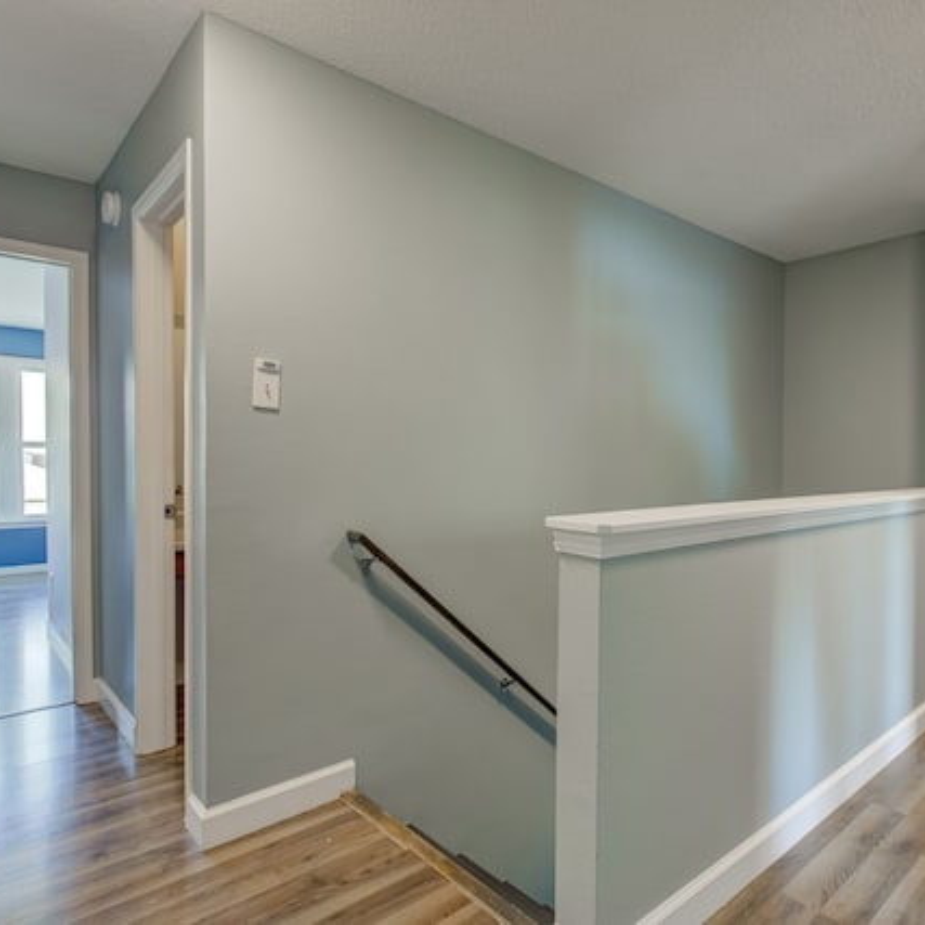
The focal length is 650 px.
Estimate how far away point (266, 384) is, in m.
1.957
